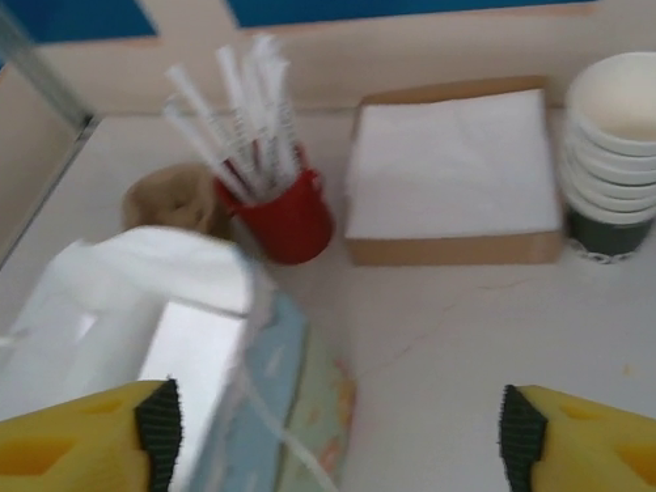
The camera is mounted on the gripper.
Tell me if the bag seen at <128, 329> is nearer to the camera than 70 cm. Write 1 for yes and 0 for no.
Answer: 1
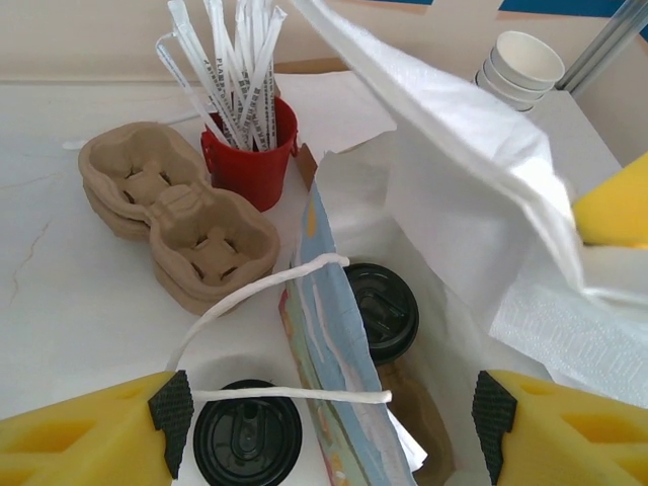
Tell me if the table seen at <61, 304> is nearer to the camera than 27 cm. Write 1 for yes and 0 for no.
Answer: 0
